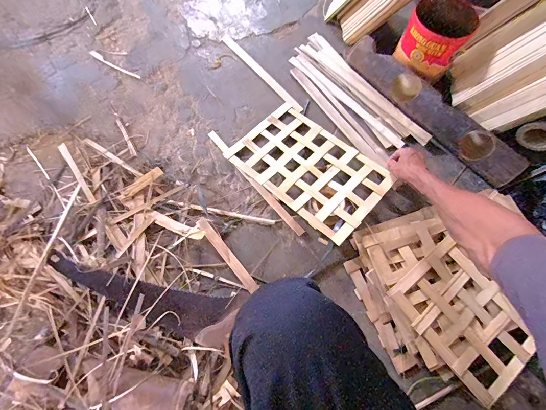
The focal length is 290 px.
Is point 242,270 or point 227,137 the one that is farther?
point 227,137

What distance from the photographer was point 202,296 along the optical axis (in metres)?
0.57

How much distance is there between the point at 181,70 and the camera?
0.80 metres

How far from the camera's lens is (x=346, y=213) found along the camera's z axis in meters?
0.62

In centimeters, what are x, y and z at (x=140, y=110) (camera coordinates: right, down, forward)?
(-34.9, -24.7, 75.8)

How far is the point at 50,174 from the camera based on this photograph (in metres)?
0.68

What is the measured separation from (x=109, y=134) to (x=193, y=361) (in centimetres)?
56.7

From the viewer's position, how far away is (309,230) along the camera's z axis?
639 mm

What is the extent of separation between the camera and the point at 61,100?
0.76m

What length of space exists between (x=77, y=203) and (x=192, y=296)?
340mm

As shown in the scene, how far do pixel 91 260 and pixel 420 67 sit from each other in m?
0.90

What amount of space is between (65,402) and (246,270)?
0.37 m

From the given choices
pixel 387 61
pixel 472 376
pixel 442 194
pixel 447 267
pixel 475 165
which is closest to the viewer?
pixel 442 194

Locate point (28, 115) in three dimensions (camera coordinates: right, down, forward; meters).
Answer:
(-0.632, -0.231, 0.744)

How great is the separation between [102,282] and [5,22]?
857 millimetres

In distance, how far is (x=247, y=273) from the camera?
60.8cm

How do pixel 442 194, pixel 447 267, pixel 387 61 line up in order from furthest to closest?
pixel 387 61, pixel 447 267, pixel 442 194

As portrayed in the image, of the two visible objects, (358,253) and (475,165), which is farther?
(475,165)

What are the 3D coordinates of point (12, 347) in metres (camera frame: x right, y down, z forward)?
(-0.491, 0.268, 0.540)

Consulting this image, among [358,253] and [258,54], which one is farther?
[258,54]

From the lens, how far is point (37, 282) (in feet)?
1.87

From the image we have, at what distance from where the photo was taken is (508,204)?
642 mm

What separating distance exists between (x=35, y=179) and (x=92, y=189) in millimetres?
144
